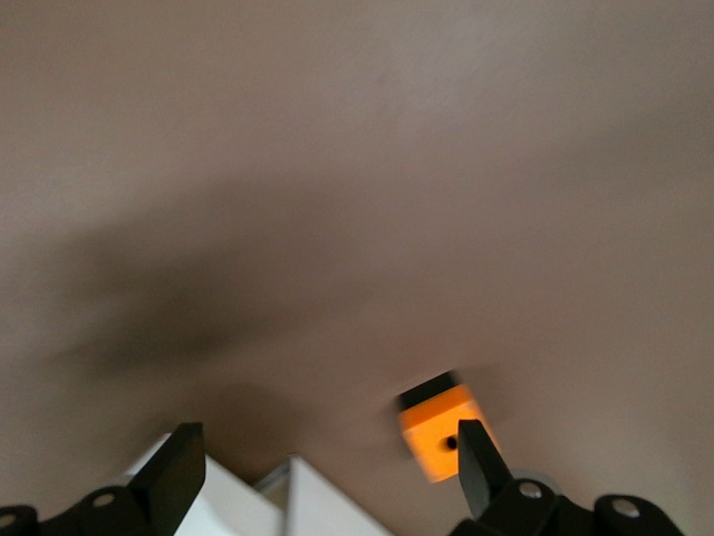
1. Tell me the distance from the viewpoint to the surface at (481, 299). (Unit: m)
Approximately 0.472 m.
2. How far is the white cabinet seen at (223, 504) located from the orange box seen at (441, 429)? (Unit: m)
Close to 0.224 m.
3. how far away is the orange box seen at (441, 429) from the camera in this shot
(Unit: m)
The camera is 0.444 m from the orange box seen at (441, 429).
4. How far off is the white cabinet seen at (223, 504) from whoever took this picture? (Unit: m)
Its depth is about 0.405 m.
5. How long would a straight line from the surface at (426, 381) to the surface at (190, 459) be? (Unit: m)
That's roughly 0.390 m.
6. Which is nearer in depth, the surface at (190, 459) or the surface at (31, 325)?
It looks like the surface at (190, 459) is nearer.
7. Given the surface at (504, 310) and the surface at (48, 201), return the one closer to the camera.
The surface at (48, 201) is closer.
